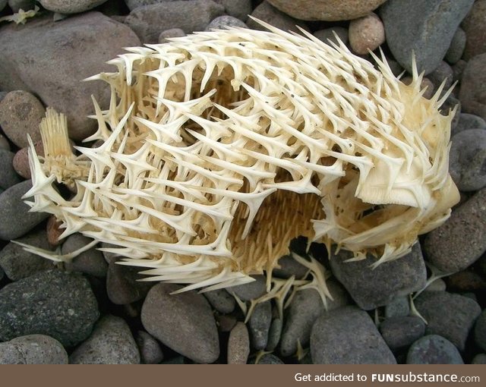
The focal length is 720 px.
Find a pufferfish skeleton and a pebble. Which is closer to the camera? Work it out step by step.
Pufferfish skeleton: at (247, 156), depth: about 37.3 cm
Pebble: at (380, 277), depth: about 45.4 cm
Compare the depths: 37.3 < 45.4
Closer: pufferfish skeleton
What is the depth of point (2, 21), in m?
0.530
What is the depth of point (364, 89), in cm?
39.5
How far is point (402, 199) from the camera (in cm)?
37.6
